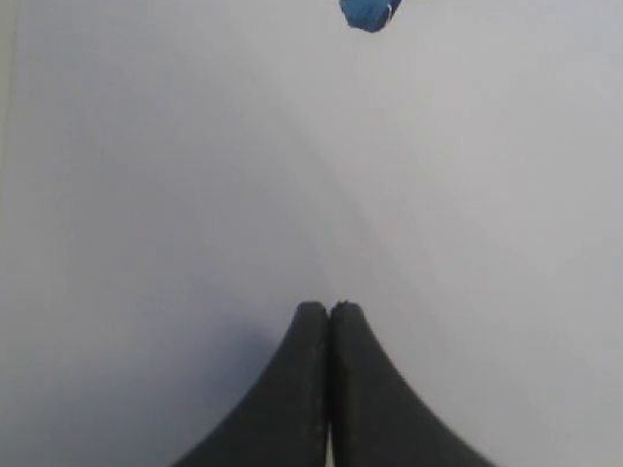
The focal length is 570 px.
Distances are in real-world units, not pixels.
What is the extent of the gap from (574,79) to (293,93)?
0.115 meters

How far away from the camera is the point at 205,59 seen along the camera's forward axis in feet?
0.462

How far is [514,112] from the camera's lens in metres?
0.187

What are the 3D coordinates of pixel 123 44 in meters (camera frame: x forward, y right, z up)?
(0.132, -0.044, 0.044)

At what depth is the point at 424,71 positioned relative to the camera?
0.568 ft

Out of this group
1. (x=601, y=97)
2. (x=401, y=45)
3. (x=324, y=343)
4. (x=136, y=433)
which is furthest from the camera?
(x=601, y=97)

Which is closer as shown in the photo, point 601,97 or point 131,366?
point 131,366

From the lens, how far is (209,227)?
13.3cm

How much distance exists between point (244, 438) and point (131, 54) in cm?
9.6

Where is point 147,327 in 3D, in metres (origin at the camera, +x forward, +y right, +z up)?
(0.123, -0.034, -0.019)

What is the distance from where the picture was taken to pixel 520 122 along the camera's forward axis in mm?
187

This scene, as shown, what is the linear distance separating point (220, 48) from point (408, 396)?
99 mm

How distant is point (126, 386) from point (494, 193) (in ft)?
0.387

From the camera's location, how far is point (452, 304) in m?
0.160

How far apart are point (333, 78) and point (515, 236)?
0.074 m

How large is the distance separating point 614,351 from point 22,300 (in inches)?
6.69

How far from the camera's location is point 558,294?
180 mm

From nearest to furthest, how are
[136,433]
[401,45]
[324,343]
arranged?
[324,343]
[136,433]
[401,45]

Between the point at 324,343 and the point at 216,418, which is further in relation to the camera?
the point at 216,418

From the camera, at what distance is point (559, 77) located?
0.201 metres

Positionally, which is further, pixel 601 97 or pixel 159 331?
pixel 601 97

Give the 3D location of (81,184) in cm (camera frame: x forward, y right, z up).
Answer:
(12.2, -4.8, 1.1)

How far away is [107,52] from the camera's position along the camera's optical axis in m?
0.130
